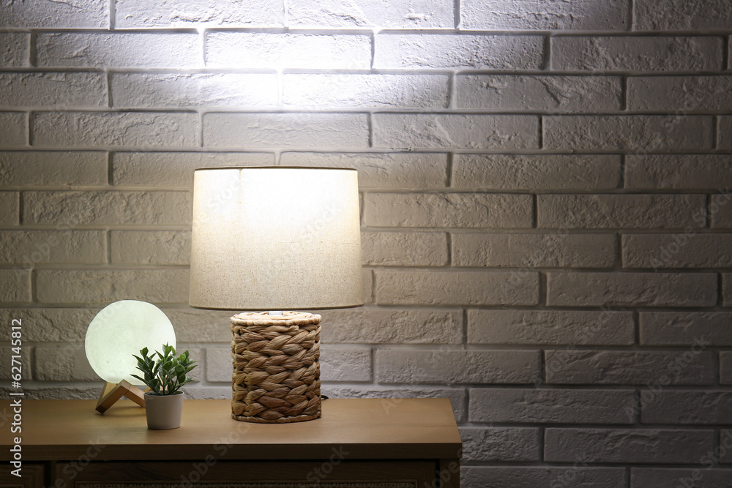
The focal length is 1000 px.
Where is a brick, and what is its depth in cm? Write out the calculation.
Location: (637, 53)
Edge pixels: (552, 53), (722, 53)
Size in the image = 722 - 552 = 170 px
True size ≈ 29.7 cm
Depth = focal length * true size / size in the image = 1000 * 29.7 / 170 = 174.7 cm
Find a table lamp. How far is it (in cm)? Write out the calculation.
Location: (274, 276)
Edge pixels: (274, 168), (277, 421)
Size in the image = sqrt((277 - 274)^2 + (421 - 168)^2) = 253 px
True size ≈ 37.8 cm
Depth = focal length * true size / size in the image = 1000 * 37.8 / 253 = 149.4 cm
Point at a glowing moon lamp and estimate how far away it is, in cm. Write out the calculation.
Location: (122, 344)
Edge pixels: (99, 411), (143, 301)
Size in the image = sqrt((143 - 99)^2 + (411 - 301)^2) = 118 px
True size ≈ 19.0 cm
Depth = focal length * true size / size in the image = 1000 * 19.0 / 118 = 161.0 cm
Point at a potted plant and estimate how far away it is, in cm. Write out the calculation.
Location: (164, 385)
Edge pixels: (163, 428), (165, 344)
Size in the image = sqrt((165 - 163)^2 + (428 - 344)^2) = 84 px
True size ≈ 12.7 cm
Depth = focal length * true size / size in the image = 1000 * 12.7 / 84 = 151.2 cm
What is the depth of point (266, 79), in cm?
176.5
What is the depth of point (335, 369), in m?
1.776
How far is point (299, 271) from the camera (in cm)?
148.3
